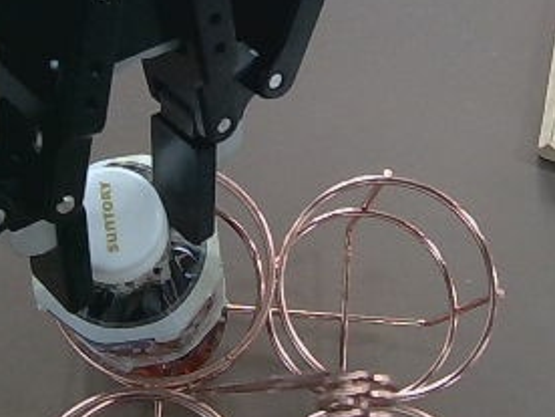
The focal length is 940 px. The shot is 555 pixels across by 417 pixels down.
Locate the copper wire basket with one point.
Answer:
[387,317]

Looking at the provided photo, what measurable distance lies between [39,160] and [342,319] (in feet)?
0.893

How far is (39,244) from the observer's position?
0.267 metres

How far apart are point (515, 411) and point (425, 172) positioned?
0.135 metres

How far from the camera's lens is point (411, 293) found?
1.645 feet

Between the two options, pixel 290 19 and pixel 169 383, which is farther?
pixel 169 383

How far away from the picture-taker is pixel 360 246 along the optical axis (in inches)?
19.84

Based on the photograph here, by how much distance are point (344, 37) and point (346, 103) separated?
4.1cm

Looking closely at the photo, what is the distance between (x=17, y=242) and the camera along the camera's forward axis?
0.862ft

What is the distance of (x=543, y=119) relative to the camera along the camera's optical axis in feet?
1.754

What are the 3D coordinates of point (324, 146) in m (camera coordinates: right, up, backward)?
(0.026, 0.035, -0.516)

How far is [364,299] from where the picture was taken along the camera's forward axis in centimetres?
49.6

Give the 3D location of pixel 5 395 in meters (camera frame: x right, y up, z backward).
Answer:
(-0.130, -0.089, -0.452)

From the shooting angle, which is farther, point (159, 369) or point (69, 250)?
point (159, 369)

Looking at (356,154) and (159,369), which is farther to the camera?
(356,154)

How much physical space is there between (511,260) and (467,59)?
12.1cm

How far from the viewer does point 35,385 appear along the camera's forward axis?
45.5 centimetres

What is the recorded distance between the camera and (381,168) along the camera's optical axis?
51.8 centimetres
